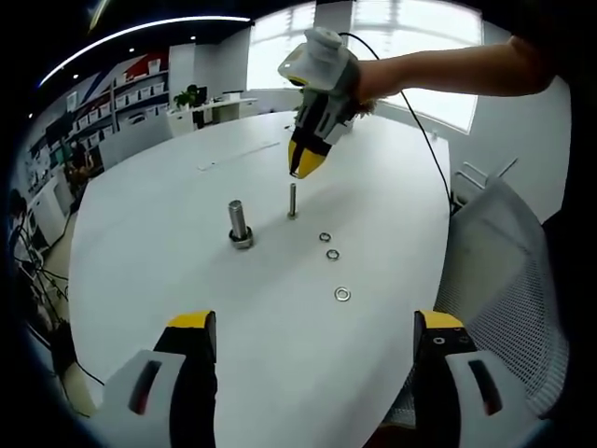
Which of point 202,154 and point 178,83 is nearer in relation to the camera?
point 202,154

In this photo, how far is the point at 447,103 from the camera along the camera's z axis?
1.44m

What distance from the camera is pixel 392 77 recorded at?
177 mm

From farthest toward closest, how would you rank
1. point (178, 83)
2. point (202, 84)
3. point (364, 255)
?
point (202, 84) > point (178, 83) > point (364, 255)

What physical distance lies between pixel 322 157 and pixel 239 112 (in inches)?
110.86

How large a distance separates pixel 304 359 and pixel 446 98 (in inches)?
99.35

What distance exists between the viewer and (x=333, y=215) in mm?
340

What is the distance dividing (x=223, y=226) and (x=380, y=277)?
0.808ft

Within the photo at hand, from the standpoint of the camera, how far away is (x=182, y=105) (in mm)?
1952

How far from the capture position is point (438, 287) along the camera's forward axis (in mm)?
238

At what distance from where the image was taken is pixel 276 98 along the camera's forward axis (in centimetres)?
288.0

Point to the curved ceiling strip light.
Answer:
[140, 27]

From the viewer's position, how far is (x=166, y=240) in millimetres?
259

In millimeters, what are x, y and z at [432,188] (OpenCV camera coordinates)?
(368, -121, 493)

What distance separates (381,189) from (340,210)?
0.15 m

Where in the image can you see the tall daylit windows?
(277, 47)

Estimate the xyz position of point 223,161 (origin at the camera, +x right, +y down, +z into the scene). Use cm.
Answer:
(-23.4, -18.5, 49.0)

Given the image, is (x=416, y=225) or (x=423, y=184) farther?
(x=423, y=184)

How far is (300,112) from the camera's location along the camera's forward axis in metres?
0.25
